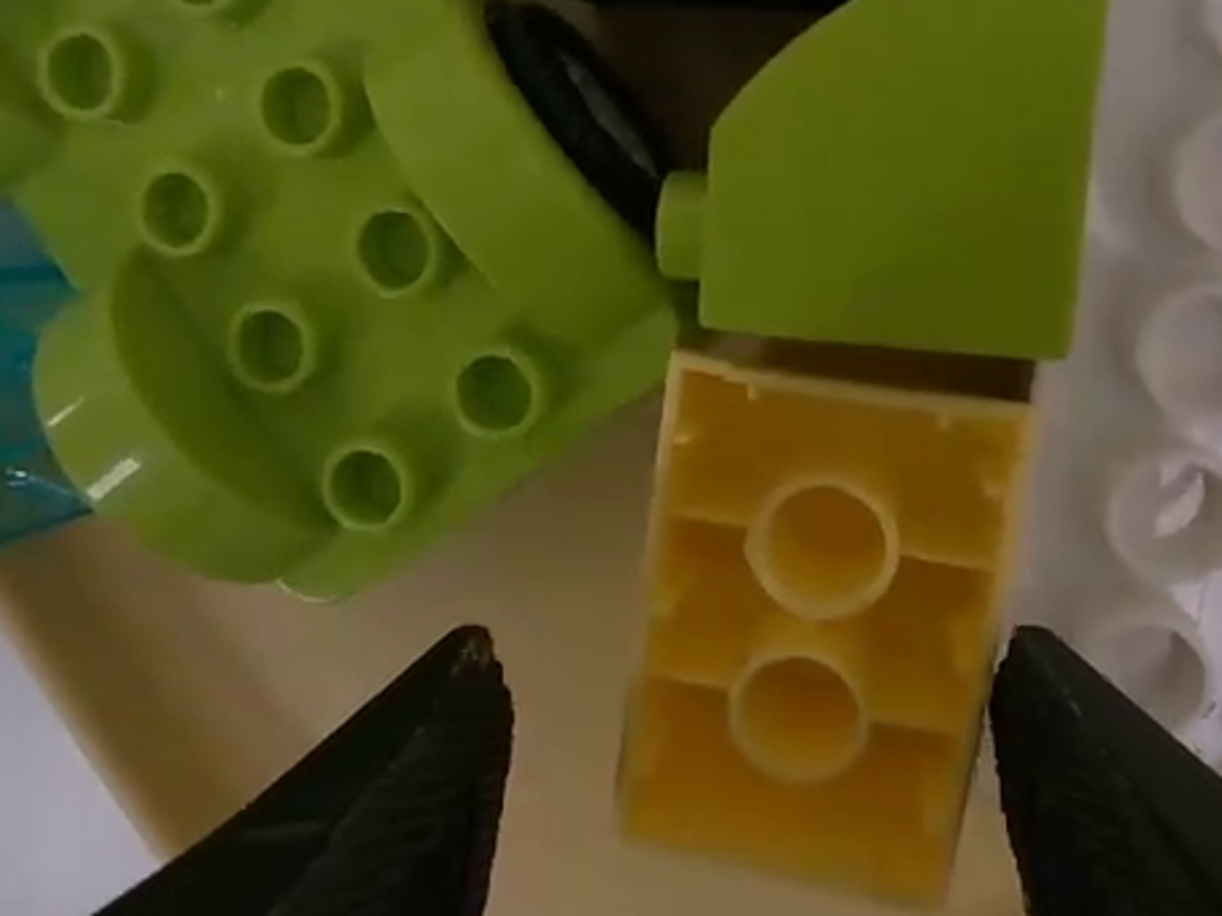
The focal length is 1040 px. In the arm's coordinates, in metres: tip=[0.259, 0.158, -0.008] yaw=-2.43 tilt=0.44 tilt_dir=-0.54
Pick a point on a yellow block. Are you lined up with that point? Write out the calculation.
Yellow block: pixel (826, 632)
Spot straight below the gripper: (747, 685)
Gap right in the image ≈ 0.008 m
Gap up in the image ≈ 0.010 m
Image right, in the arm's axes = (cos(yaw), sin(yaw)) = (cos(-2.43), sin(-2.43)) = (-0.757, -0.653)
Image up, in the arm's axes = (-sin(yaw), cos(yaw)) = (0.653, -0.757)
Move = gap right × image right + gap up × image up = 0.008 × (-0.757, -0.653) + 0.010 × (0.653, -0.757) = (0.000, -0.013) m
Target = tip + move = (0.259, 0.158) + (0.000, -0.013) = (0.259, 0.145) m
Distance to move = √(0.000² + (-0.013)²) = 0.013 m
Lined up (within 0.02 m)? 0.013 < 0.02, so yes
